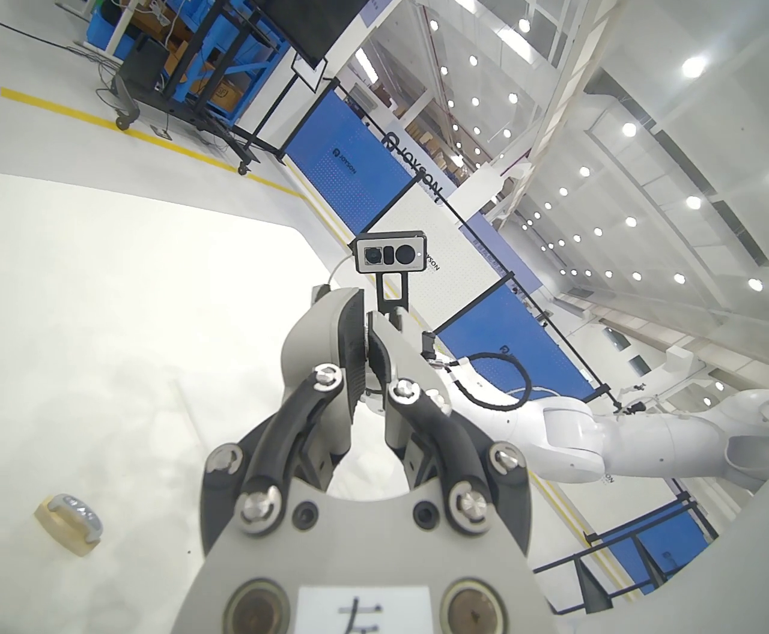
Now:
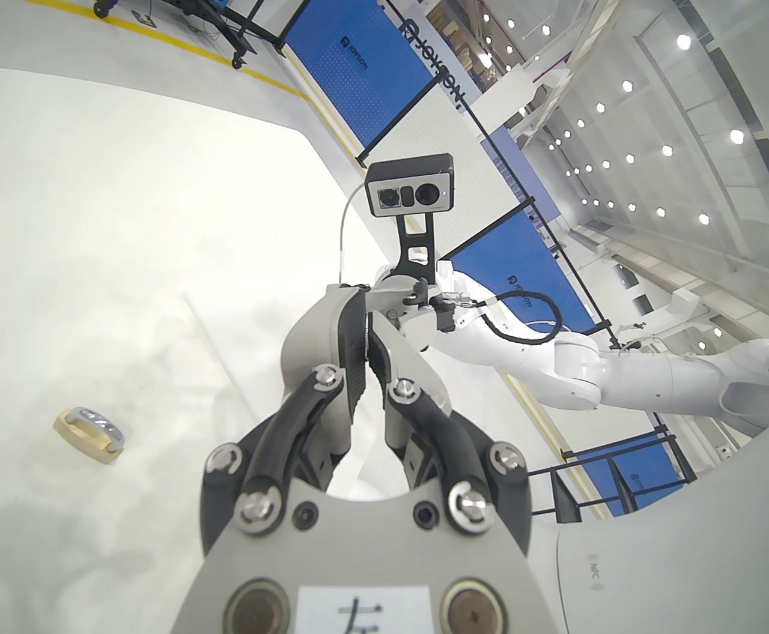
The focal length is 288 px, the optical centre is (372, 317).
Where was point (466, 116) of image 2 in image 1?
[444, 207]
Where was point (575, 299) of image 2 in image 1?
[569, 366]
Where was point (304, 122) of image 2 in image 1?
[301, 216]
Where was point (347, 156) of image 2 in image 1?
[339, 243]
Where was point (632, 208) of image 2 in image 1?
[609, 274]
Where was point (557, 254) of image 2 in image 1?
[545, 323]
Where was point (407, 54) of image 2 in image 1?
[389, 161]
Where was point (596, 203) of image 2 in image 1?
[574, 272]
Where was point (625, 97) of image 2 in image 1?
[584, 181]
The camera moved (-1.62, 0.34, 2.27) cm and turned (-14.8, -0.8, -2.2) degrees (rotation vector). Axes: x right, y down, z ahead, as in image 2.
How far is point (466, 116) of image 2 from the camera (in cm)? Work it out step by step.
Same point in image 1: (444, 207)
Lens distortion: small
With the camera's turn undone = (444, 207) rotated by (14.8, 0.8, 2.2) degrees = (466, 113)
Parallax in y = 113 - 116 = -3 px, too small to triangulate
Estimated depth: about 265.9 cm
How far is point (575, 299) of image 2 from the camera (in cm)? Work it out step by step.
Same point in image 1: (569, 366)
Lens distortion: small
With the camera's turn undone = (569, 366) rotated by (14.8, 0.8, 2.2) degrees = (572, 299)
Parallax in x = 572 - 575 = -3 px, too small to triangulate
Estimated depth: about 283.1 cm
